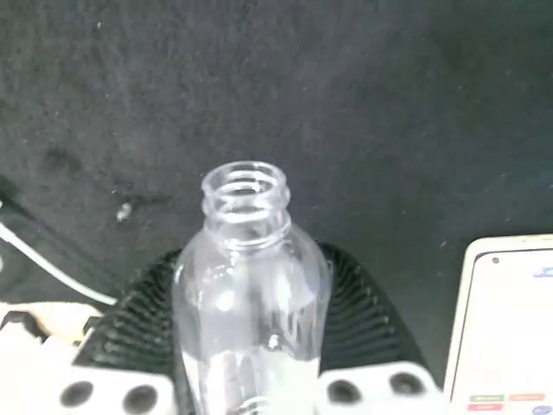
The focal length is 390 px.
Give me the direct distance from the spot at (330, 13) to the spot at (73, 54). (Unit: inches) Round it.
5
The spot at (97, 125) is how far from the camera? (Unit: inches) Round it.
8
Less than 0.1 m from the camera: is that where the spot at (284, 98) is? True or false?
False
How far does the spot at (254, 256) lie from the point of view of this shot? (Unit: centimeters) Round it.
11
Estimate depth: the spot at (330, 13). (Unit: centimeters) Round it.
17
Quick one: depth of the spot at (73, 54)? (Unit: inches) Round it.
7
